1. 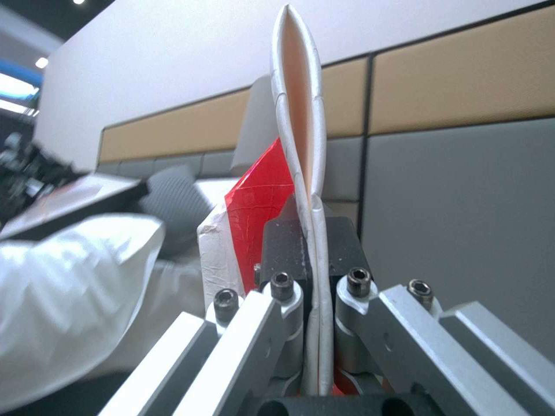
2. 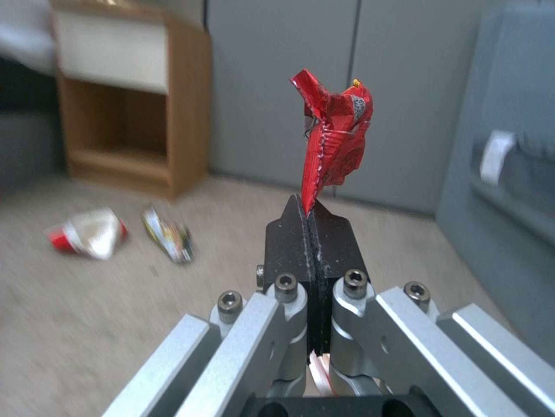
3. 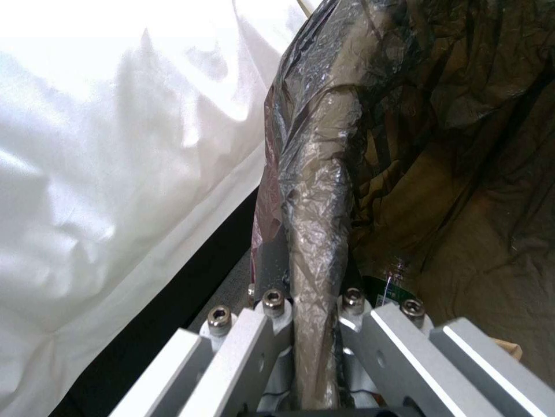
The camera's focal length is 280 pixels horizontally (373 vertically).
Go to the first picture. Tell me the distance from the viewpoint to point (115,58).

2.27 m

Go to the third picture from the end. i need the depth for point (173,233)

0.76 m

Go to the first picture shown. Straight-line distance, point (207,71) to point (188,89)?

0.17 m

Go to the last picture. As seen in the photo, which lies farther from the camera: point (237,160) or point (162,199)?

point (237,160)

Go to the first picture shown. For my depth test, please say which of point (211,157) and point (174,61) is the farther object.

point (174,61)

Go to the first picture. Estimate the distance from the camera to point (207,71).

1.52 m

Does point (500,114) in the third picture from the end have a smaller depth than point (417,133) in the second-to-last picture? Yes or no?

yes

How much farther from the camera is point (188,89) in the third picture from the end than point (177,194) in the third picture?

1.38 m

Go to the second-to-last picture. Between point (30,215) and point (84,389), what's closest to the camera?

point (84,389)

